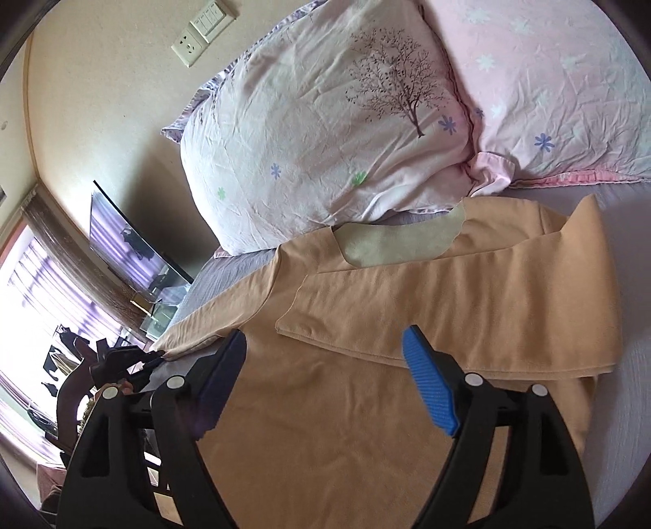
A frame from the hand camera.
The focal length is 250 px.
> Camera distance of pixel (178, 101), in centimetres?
41.1
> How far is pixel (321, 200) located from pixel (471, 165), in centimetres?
19.7
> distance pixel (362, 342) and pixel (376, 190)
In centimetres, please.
17.9
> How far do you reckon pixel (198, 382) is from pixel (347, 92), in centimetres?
27.6
